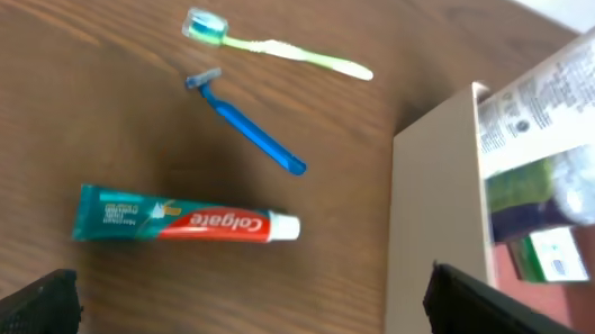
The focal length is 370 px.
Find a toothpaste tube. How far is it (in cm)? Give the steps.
Pixel: (119, 216)
Edge pixels: (78, 212), (288, 215)
Span in pixels = √((288 - 78)² + (215 - 212)²) = 210 px
Real span ≈ 13.9 cm
Distance = focal length × real span / span in pixels = 370 × 13.9 / 210 = 24.5 cm
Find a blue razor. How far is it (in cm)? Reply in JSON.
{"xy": [196, 82], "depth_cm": 28.0}
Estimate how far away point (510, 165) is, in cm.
25.2
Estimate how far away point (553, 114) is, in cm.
21.7
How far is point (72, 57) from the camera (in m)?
0.274
